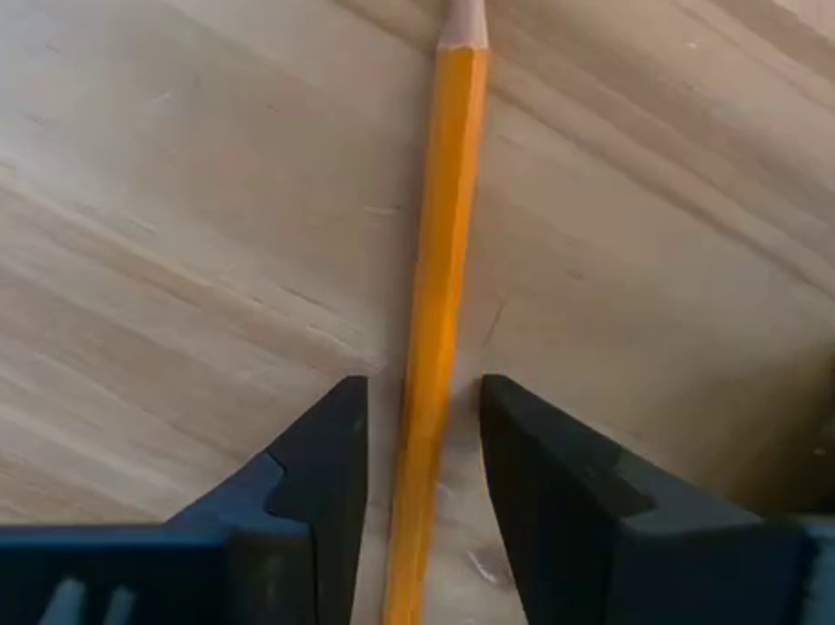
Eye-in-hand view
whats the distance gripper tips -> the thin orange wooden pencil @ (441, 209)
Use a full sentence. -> The distance separating the thin orange wooden pencil @ (441, 209) from the fingertips is 3.7 cm.
